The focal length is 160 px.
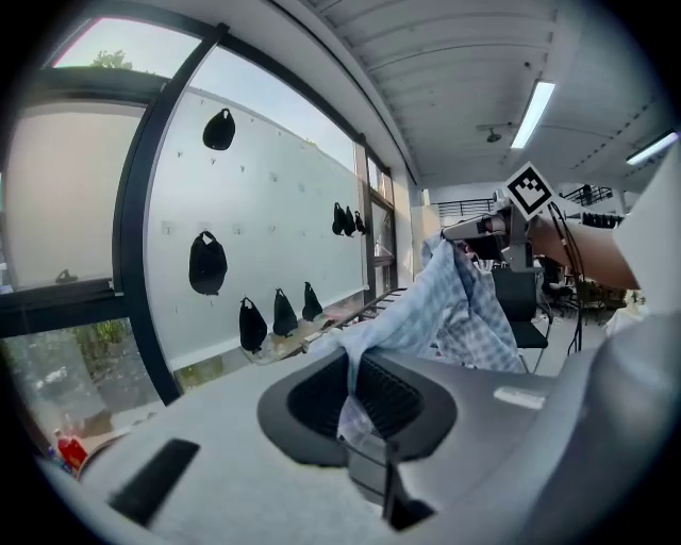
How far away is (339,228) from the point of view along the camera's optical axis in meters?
1.326

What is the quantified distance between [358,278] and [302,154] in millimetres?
1183

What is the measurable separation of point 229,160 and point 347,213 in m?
1.009

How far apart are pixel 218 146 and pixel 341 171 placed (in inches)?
41.10

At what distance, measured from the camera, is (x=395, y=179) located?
2346 mm

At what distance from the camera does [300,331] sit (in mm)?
954

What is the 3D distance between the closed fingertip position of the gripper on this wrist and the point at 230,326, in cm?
76.1

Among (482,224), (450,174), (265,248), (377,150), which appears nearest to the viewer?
(482,224)

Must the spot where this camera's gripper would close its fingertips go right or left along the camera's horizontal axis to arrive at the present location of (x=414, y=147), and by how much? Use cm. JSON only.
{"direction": "right", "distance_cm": 111.4}

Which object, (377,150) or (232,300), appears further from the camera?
(377,150)

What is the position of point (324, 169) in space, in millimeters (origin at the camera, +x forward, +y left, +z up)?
(1156, 176, 788)

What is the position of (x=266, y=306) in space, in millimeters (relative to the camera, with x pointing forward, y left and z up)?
(778, 414, -194)

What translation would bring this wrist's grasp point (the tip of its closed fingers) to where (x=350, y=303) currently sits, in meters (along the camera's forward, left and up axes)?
(1.434, -0.036, -0.288)

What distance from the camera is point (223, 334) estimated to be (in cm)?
58.5

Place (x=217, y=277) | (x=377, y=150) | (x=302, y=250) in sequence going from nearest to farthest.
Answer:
(x=217, y=277)
(x=302, y=250)
(x=377, y=150)

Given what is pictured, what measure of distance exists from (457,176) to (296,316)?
13.066 ft

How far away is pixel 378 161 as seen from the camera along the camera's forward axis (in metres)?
2.104

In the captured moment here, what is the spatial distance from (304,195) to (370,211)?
0.865 meters

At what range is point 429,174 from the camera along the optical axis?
120.47 inches

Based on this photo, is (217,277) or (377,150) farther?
(377,150)

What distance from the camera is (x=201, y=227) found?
51.8cm

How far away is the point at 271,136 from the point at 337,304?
1303 millimetres

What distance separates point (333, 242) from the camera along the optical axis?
50.02 inches

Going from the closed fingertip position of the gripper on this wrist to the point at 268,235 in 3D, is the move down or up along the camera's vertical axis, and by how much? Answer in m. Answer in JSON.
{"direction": "up", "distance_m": 0.229}

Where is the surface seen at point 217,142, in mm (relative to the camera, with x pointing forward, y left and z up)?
(509, 596, 589)

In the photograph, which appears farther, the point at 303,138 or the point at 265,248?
the point at 303,138

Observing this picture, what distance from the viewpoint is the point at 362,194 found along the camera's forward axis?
1627 millimetres
